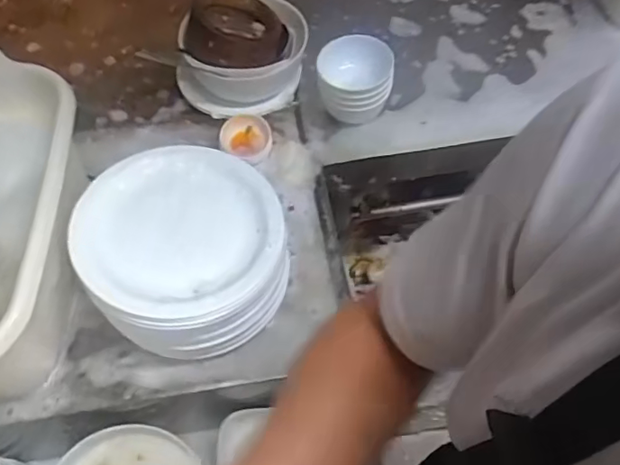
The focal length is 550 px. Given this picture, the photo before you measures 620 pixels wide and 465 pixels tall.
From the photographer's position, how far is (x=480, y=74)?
0.87 m

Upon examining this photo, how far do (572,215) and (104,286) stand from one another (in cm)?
45.8

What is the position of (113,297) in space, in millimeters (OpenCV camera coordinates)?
(-198, 66, 546)

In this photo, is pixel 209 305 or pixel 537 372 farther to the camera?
pixel 209 305

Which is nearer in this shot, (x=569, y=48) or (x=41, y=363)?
(x=41, y=363)

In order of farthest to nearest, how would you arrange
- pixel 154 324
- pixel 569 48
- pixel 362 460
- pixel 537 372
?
1. pixel 569 48
2. pixel 154 324
3. pixel 362 460
4. pixel 537 372

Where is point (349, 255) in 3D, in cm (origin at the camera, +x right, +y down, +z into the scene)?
(8.3, 4.9, 116.8)

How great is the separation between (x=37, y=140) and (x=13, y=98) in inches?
3.01

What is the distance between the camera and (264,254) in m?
0.60

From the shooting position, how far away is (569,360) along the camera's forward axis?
0.23 m

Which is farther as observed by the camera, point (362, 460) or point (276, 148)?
point (276, 148)

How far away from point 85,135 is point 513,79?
67.3cm

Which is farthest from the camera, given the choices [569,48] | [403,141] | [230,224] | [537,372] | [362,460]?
[569,48]

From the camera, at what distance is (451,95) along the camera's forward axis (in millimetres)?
858

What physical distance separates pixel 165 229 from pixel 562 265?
1.558 ft

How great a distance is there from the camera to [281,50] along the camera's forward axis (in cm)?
82.8

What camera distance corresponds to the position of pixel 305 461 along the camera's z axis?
0.43 meters

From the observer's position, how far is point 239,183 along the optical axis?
65.3cm

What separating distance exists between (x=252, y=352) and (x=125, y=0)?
2.403 feet

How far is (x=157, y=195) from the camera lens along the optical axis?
64.3cm

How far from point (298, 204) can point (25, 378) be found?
40.3 centimetres

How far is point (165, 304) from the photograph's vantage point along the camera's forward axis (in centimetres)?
55.4

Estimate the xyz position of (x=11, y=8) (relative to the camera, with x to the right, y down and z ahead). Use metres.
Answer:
(-0.558, -0.418, 1.009)
